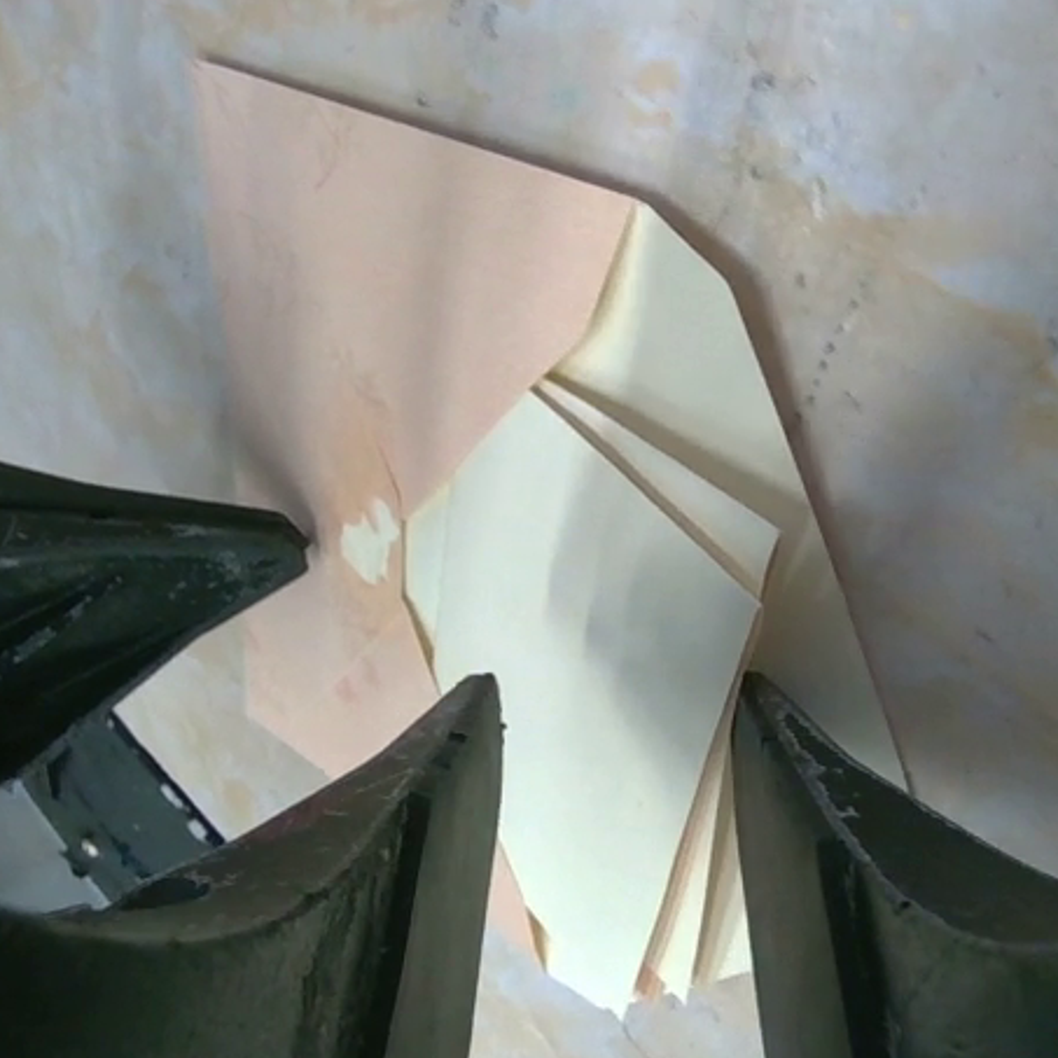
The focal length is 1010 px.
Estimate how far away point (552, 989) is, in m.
0.221
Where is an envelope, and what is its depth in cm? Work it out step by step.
Location: (507, 419)
Edge pixels: (356, 110), (662, 988)
Apparent span = sqrt((662 - 356)^2 + (988 - 110)^2) = 930 px
Real span: about 16.1 cm
Depth = focal length * real span / apparent span = 1010 * 16.1 / 930 = 17.5 cm
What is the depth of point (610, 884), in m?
0.185
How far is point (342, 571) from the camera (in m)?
0.218
